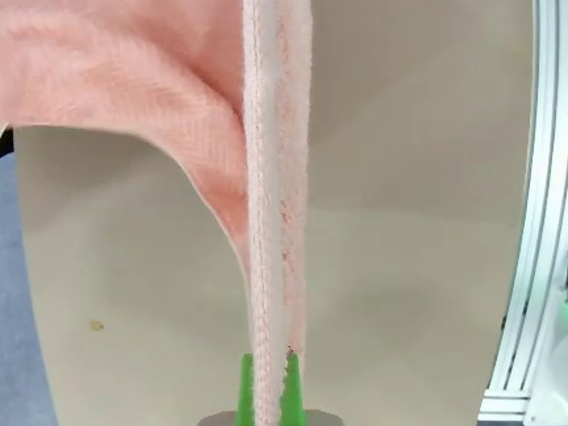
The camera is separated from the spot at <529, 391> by 0.656 m.
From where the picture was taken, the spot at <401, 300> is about 0.505 m away.
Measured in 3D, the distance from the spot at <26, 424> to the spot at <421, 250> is 2.037 m.
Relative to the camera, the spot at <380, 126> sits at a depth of 0.468 m.
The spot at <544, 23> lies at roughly 0.537 m from the camera.
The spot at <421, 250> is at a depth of 0.490 m.
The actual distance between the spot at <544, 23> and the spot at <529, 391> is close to 0.553 m.
